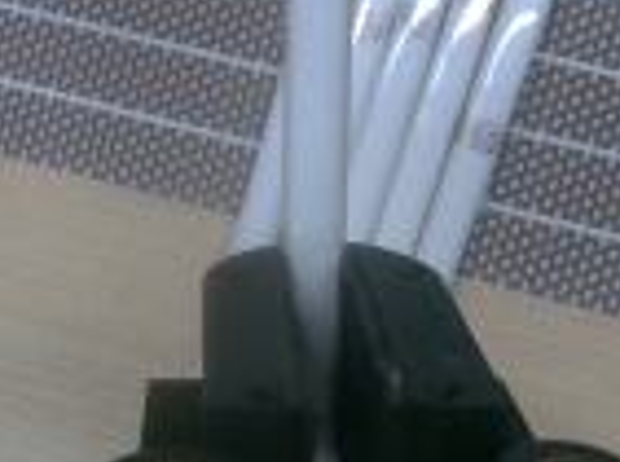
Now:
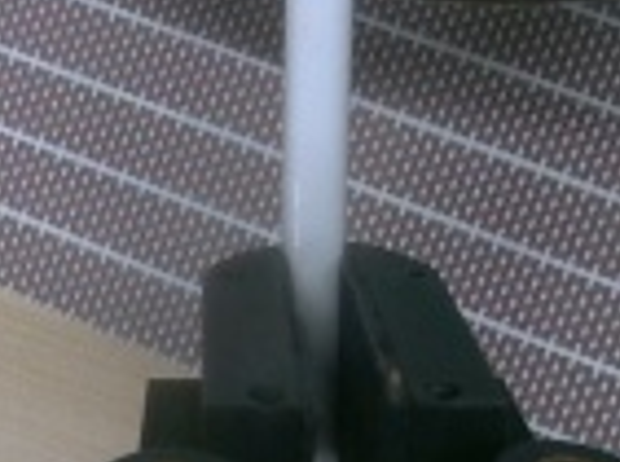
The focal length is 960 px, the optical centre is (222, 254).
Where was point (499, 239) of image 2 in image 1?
out of view
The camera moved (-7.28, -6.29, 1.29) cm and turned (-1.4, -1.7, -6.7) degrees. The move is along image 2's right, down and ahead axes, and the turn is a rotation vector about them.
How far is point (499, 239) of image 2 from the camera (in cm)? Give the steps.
Same point in image 1: out of view, so can't triangulate
Depth by eye ≈ 15.3 cm
